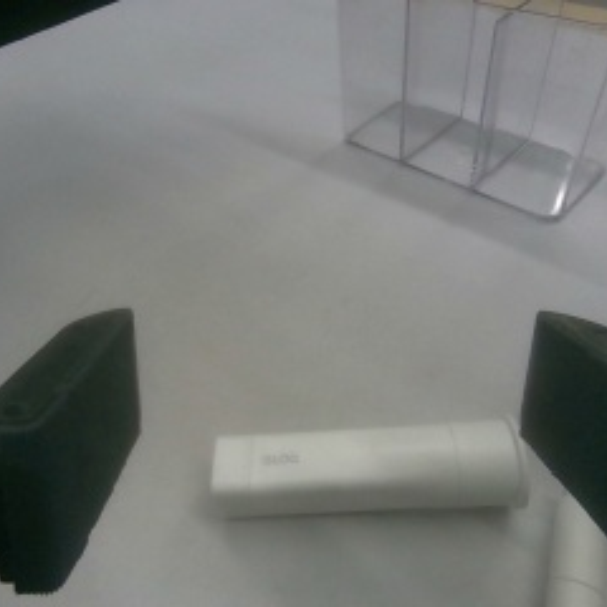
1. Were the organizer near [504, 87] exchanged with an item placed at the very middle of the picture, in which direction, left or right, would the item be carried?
Right
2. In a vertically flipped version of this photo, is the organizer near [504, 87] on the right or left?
Right
